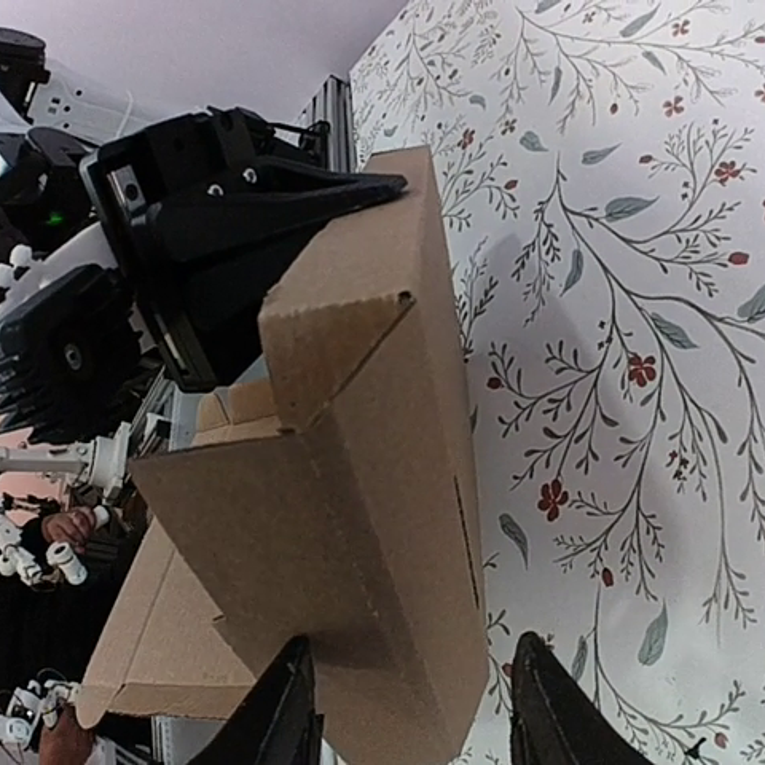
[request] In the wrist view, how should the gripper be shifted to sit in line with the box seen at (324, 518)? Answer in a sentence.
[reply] Getting the TCP in line with the box seen at (324, 518) takes 14 millimetres to the left and 33 millimetres up.
